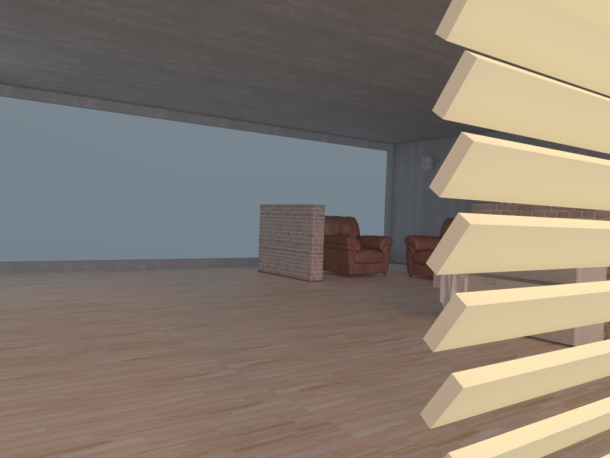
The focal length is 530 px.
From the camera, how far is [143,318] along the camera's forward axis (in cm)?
432

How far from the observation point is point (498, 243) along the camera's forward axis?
1.48 feet

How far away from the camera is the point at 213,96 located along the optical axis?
716 cm

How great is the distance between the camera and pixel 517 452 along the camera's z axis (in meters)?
0.47

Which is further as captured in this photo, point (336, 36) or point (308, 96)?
point (308, 96)

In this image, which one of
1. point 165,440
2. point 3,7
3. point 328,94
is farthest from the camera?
point 328,94

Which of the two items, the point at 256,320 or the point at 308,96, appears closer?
the point at 256,320

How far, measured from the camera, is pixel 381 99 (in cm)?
702

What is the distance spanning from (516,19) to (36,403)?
252 cm

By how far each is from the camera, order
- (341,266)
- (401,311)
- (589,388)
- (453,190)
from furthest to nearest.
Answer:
(341,266)
(401,311)
(589,388)
(453,190)

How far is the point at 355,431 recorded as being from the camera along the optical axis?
216 centimetres

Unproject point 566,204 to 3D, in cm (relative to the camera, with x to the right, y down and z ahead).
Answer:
(27, -3, 55)

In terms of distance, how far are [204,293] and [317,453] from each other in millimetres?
4010

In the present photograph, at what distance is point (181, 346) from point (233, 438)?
149 centimetres

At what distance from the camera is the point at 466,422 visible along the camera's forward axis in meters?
2.30

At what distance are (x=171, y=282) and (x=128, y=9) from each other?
3.41 meters

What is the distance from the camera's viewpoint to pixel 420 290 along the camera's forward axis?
264 inches

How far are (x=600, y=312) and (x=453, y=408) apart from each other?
0.25 metres

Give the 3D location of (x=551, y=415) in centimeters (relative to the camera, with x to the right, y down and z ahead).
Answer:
(113, 85, 242)

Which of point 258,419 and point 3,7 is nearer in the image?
point 258,419

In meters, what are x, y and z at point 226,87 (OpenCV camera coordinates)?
(-1.00, -1.78, 6.67)

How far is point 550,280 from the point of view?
394cm

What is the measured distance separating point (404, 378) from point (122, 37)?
12.9ft
